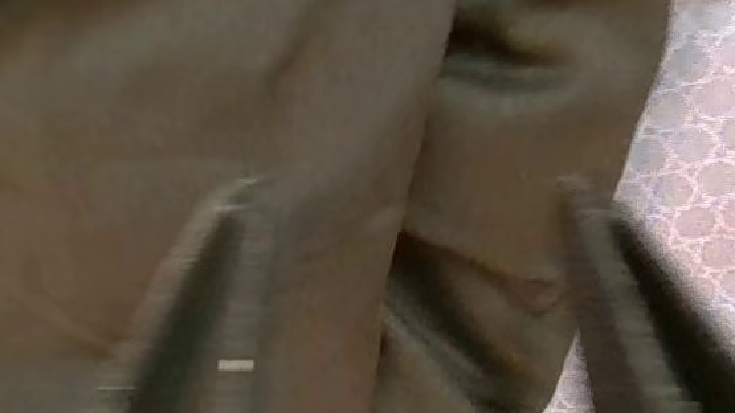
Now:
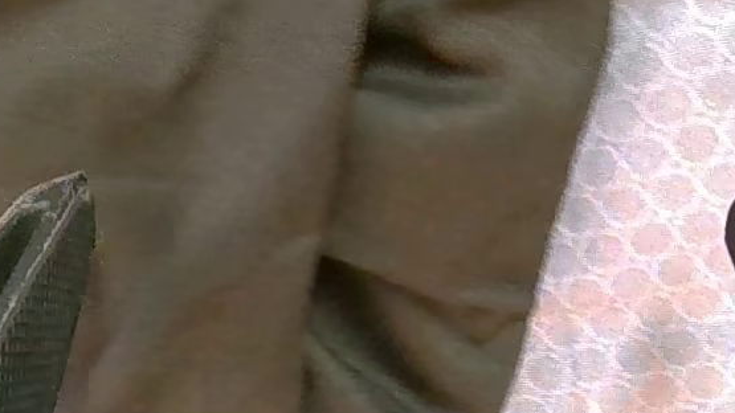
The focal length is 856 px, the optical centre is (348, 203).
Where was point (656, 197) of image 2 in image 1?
[701, 184]
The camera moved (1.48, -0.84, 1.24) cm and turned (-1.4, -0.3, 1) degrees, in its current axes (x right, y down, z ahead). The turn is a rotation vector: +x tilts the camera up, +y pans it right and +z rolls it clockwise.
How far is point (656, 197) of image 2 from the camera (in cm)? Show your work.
Match in image 1: (701, 184)
Lens distortion: small
Without the rotation = (701, 184) rotated by (1.4, 0.3, -1) degrees = (706, 157)
Disparity in x = 706 - 656 = 50 px
Pixels from centre = 706 - 348 = 358 px
Depth = (focal length × move right - pixels from centre × move ahead) / disparity = (856 × 1.48 - 358 × 1.24) / 50 = (1266.88 - 443.92) / 50 = 822.96 / 50 = 16.5 cm
